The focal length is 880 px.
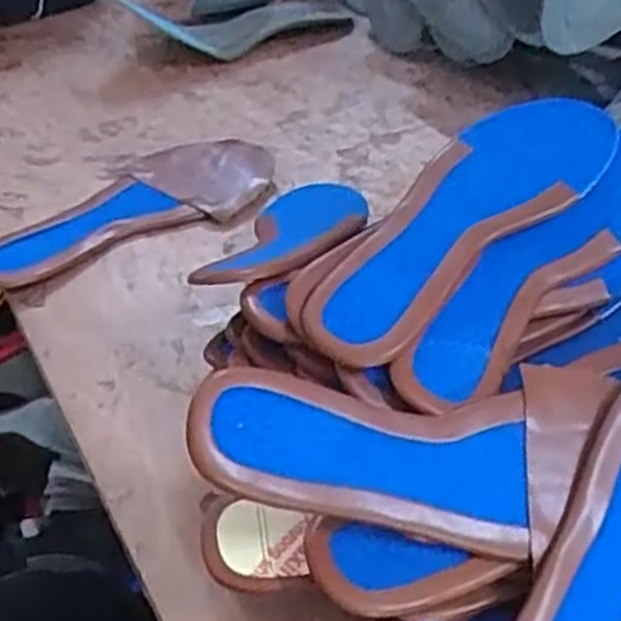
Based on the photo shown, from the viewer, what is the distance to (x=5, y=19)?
33.40 inches

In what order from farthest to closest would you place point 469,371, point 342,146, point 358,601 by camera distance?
point 342,146, point 469,371, point 358,601

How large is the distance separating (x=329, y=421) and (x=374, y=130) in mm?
390

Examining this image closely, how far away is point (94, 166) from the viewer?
2.161 ft

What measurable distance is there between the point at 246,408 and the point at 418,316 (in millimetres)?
104

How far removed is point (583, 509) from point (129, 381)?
0.253 m

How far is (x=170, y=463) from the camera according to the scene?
461 mm

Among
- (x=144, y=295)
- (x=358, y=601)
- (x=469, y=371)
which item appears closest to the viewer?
(x=358, y=601)

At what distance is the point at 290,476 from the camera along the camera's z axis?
350 mm

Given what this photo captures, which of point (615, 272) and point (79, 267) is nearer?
point (615, 272)

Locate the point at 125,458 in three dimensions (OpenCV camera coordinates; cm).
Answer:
(-9.6, 7.7, 46.4)

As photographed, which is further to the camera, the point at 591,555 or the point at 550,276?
the point at 550,276

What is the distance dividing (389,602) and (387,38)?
57.2 cm

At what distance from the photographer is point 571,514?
1.241ft

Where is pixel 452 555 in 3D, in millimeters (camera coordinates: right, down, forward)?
(59, 101, 373)

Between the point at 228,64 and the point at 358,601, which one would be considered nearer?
the point at 358,601

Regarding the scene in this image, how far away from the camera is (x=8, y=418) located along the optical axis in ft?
3.418

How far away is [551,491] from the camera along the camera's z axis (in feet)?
1.253

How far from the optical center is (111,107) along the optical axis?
2.357ft

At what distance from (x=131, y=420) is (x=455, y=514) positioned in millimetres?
194

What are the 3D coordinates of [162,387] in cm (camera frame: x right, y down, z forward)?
(-8.3, 4.3, 49.7)

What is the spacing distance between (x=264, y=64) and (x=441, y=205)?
38.6 centimetres

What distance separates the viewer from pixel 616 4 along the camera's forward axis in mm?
612
